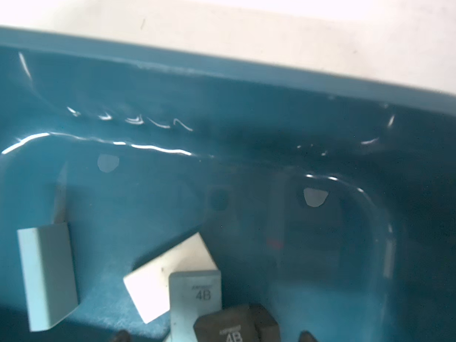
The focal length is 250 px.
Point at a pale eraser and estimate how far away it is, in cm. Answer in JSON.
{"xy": [46, 249], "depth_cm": 12.0}
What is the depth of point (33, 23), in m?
0.14
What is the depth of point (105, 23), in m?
0.14
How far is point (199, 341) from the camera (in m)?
0.11
